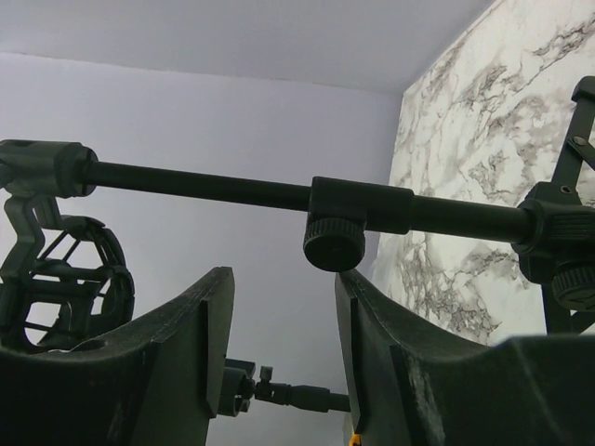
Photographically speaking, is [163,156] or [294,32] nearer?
[294,32]

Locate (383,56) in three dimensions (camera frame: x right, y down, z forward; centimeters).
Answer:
(13.6, -27.5, 59.2)

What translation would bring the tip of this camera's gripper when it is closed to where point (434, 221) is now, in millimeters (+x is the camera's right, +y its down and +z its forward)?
(60, -21, -3)

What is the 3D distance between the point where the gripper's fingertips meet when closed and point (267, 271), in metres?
0.719

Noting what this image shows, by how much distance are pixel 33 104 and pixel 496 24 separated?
3.128 feet

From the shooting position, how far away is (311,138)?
81.8 cm

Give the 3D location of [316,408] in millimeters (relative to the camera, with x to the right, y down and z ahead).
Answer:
(18, 194, 384)

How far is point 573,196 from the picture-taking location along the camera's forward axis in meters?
0.151

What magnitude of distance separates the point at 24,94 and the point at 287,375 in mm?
909

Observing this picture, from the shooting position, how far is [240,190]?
0.515 ft

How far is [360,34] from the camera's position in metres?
0.521

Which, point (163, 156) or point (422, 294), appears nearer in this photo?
point (422, 294)

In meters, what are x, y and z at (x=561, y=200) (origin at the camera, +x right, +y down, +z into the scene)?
(0.109, -0.010, 0.149)

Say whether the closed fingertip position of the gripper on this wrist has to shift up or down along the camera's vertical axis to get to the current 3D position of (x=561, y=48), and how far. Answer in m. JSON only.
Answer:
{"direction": "up", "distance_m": 0.142}

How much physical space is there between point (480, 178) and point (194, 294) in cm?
32.0

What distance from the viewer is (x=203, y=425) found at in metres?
0.098

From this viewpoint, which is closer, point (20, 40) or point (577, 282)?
point (577, 282)

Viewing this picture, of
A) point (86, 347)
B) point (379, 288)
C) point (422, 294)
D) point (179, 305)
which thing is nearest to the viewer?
point (86, 347)

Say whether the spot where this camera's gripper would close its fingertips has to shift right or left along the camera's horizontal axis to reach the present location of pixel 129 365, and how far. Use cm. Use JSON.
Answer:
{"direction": "left", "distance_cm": 2.1}

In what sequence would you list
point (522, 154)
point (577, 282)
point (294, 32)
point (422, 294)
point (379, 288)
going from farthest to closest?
point (379, 288), point (294, 32), point (422, 294), point (522, 154), point (577, 282)

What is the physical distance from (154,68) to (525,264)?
2.855ft

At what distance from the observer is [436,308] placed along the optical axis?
412 mm

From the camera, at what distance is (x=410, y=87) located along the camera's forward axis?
69.1 cm

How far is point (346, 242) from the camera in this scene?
0.127 meters

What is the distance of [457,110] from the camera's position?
43.1 centimetres

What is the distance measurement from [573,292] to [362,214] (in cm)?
8.4

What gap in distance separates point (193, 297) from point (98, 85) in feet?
2.980
